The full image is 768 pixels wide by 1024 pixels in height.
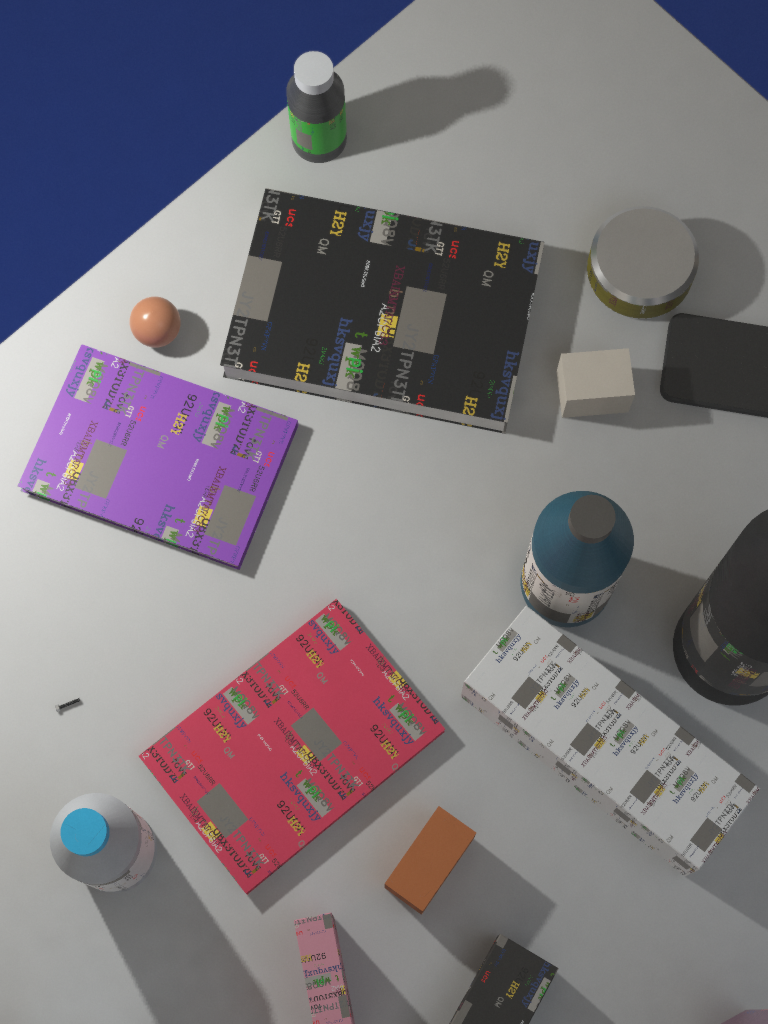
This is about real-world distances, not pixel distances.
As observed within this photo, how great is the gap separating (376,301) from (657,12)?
36.3cm

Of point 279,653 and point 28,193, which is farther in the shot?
point 28,193

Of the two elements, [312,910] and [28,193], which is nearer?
[312,910]

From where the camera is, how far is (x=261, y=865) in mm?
1227

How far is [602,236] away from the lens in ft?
4.40

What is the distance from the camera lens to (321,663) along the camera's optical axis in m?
1.27

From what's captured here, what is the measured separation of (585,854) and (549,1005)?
109mm

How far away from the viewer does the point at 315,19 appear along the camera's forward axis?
2.25 m

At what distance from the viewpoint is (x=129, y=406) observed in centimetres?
132.6

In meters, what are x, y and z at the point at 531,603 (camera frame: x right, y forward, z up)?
(0.110, 1.276, -0.068)

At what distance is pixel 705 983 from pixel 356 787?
284mm

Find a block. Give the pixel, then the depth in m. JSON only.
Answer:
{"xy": [595, 383], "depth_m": 1.302}

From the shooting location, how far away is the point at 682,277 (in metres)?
1.33

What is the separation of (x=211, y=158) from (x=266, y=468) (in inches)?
38.76

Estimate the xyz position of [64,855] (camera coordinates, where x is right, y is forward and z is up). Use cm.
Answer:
(-21.2, 113.5, -22.8)

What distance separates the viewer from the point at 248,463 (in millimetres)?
1313

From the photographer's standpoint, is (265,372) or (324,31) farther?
(324,31)

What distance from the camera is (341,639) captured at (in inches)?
50.14

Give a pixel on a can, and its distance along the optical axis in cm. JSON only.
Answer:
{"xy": [642, 262], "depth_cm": 133.5}
